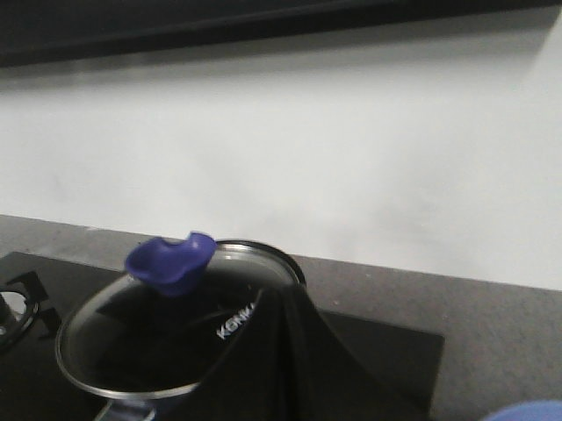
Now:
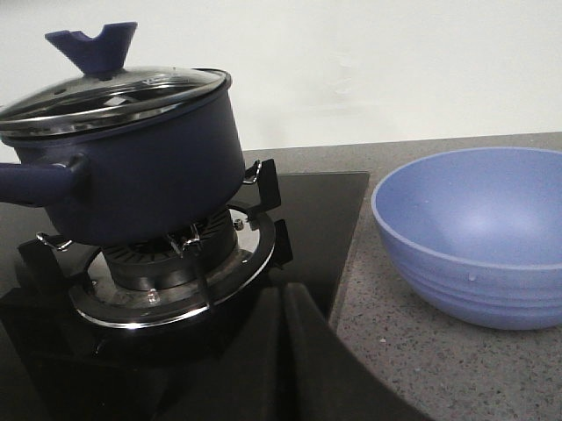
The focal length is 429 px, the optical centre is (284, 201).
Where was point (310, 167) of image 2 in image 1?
[378, 303]
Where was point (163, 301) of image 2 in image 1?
out of view
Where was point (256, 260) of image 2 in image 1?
out of view
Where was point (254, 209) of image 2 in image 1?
hidden
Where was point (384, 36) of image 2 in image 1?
[474, 176]
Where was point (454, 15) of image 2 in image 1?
[561, 167]
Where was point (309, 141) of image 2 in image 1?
[379, 260]
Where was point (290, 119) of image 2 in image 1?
[360, 237]
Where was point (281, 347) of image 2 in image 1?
on the gripper
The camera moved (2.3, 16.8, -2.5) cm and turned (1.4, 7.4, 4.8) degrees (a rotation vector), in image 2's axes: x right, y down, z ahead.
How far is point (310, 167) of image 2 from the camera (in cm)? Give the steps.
Same point in image 1: (378, 303)
Lens distortion: small
With the camera's turn undone = (378, 303) rotated by (-1.4, -7.4, -4.8) degrees = (330, 306)
Disparity in y = 306 - 167 = 139 px
Pixels from centre = 306 - 201 = 105 px
Depth = (focal length * move down - pixels from centre * move ahead) / disparity = (429 * 16.8 - 105 * (-2.5)) / 139 = (7207.2 - (-262.5)) / 139 = 7469.7 / 139 = 53.7 cm
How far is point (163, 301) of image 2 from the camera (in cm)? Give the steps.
Same point in image 1: out of view, so can't triangulate
Estimated depth: about 32.1 cm
